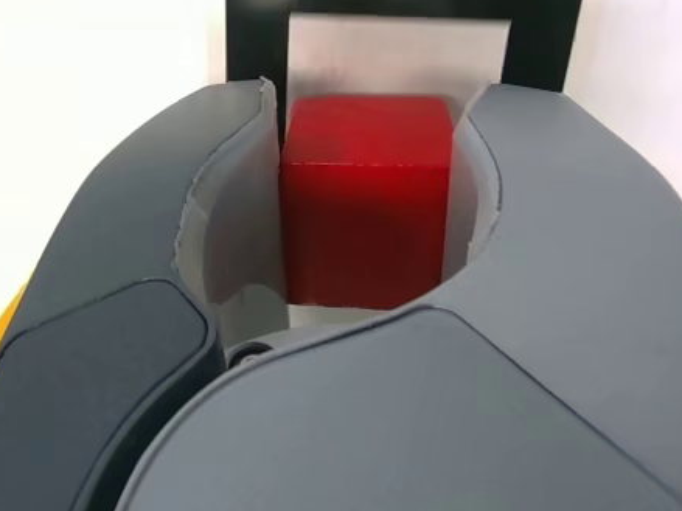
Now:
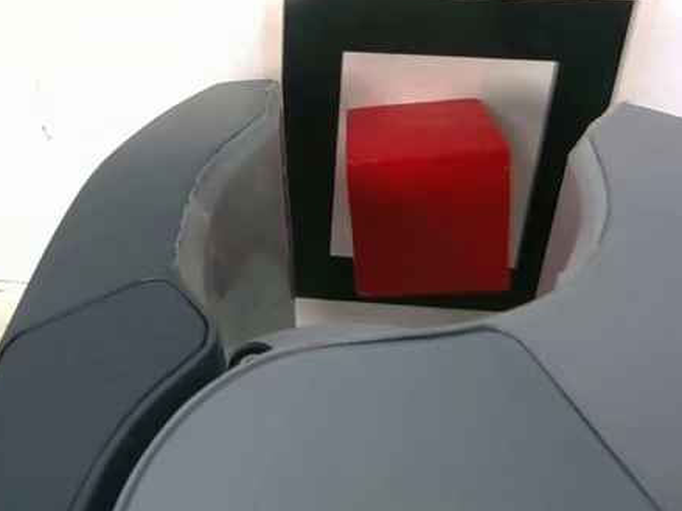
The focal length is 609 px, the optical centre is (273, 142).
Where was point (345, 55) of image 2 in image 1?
[292, 19]
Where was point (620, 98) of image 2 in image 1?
[577, 65]
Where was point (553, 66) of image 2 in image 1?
[508, 31]
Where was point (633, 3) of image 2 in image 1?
out of view
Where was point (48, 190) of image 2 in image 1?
out of view
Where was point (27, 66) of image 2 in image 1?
out of view
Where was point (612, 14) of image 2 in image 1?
out of view
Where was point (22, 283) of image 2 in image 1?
out of view
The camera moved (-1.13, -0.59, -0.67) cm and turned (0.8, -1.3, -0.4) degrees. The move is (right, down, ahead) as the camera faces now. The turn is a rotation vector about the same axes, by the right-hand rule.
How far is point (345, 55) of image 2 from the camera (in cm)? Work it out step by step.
Match in image 1: (292, 19)
Lens distortion: small
With the camera's turn undone = (292, 19) rotated by (-0.8, 1.3, 0.4) degrees = (307, 28)
Parallax in x = 307 - 345 = -38 px
Pixels from centre = 307 - 273 = 34 px
Depth = (focal length × move right - pixels from centre × move ahead) / parallax = (609 × (-1.13) - 34 × (-0.67)) / (-38) = (-688.17 - (-22.78)) / (-38) = -665.39 / (-38) = 17.5 cm
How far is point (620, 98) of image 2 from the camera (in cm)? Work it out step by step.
Match in image 1: (577, 65)
Lens distortion: small
With the camera's turn undone = (577, 65) rotated by (-0.8, 1.3, 0.4) degrees = (594, 75)
Parallax in x = 594 - 620 = -26 px
Pixels from centre = 594 - 273 = 321 px
Depth = (focal length × move right - pixels from centre × move ahead) / parallax = (609 × (-1.13) - 321 × (-0.67)) / (-26) = (-688.17 - (-215.07)) / (-26) = -473.1 / (-26) = 18.2 cm
